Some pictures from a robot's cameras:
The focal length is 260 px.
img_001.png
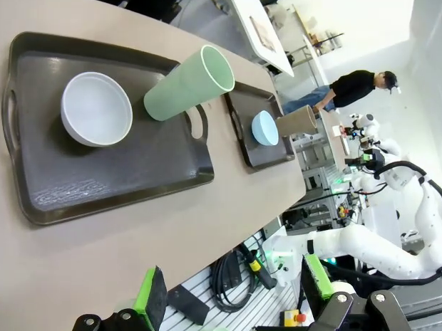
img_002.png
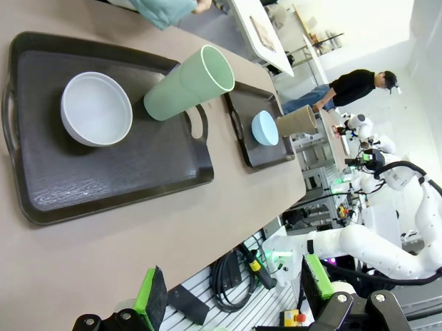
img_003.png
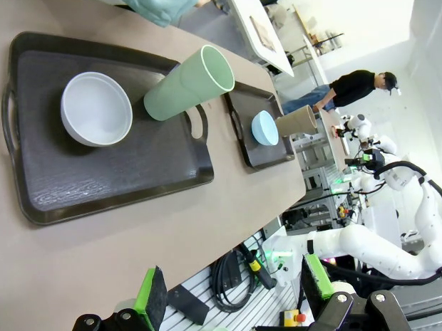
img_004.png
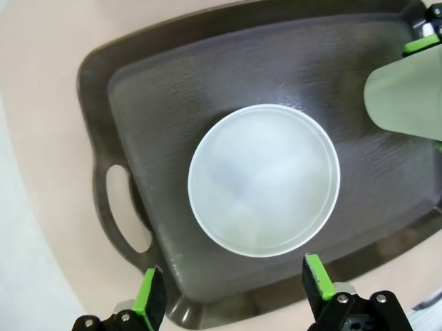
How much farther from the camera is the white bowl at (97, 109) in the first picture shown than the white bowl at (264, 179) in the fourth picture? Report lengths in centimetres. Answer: 14.9 centimetres
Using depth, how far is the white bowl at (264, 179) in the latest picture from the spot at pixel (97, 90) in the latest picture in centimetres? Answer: around 17.1 centimetres
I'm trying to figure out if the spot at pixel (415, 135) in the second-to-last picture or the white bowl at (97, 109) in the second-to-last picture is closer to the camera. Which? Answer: the white bowl at (97, 109) in the second-to-last picture
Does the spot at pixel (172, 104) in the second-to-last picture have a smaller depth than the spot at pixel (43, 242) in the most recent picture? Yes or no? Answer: no
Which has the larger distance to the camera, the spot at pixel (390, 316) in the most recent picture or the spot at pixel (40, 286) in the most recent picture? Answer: the spot at pixel (40, 286) in the most recent picture
